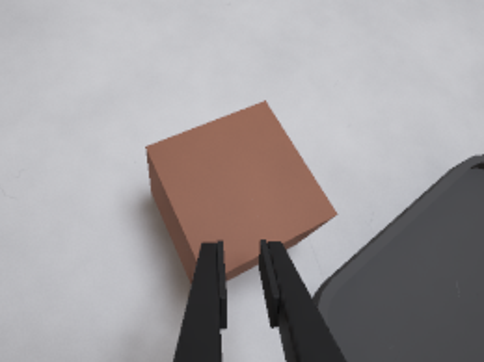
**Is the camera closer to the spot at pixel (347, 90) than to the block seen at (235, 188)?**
nope

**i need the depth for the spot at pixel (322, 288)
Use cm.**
18.1cm

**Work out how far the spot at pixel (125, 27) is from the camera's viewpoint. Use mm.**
223mm

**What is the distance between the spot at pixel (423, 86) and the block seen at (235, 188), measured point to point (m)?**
0.166m

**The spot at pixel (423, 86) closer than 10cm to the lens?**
nope

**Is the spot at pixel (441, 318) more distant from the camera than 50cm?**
nope

